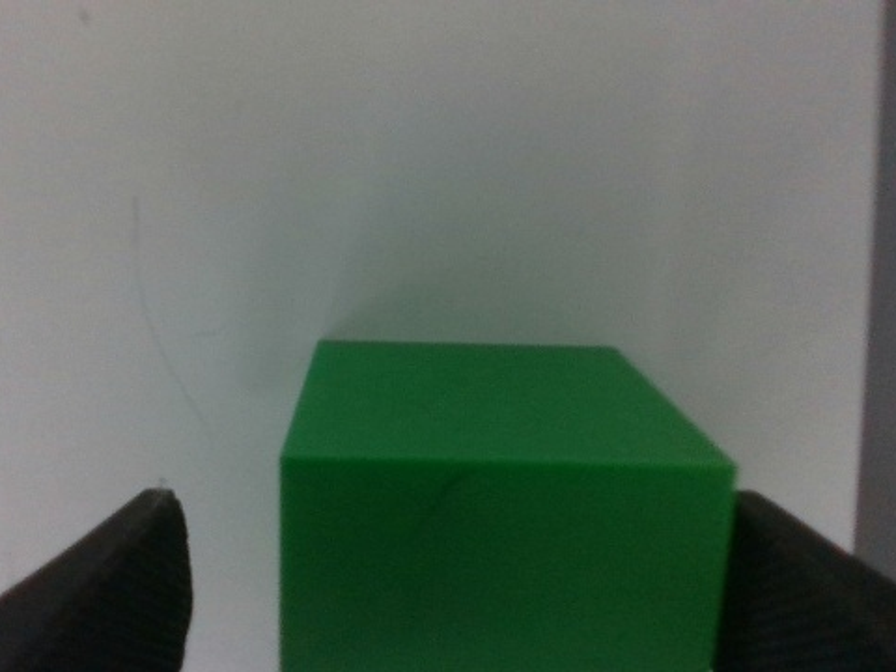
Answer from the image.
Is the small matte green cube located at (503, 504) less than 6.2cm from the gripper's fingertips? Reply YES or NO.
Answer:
YES
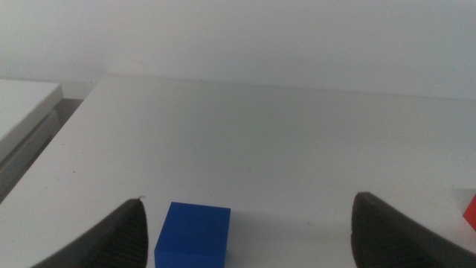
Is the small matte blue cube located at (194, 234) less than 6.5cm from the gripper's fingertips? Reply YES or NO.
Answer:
NO
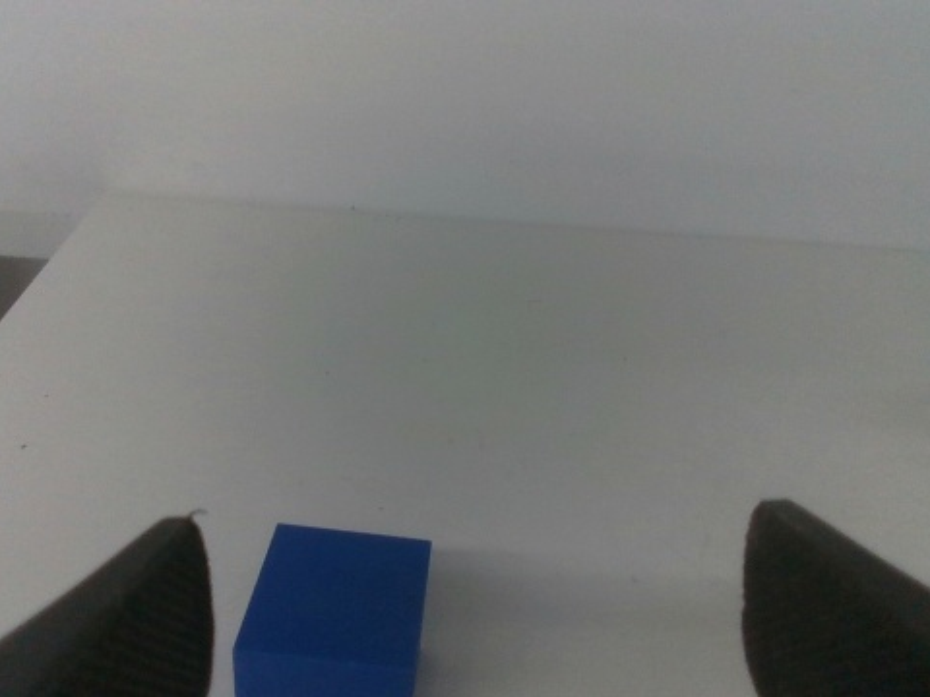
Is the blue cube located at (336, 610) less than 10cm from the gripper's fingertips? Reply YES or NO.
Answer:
NO
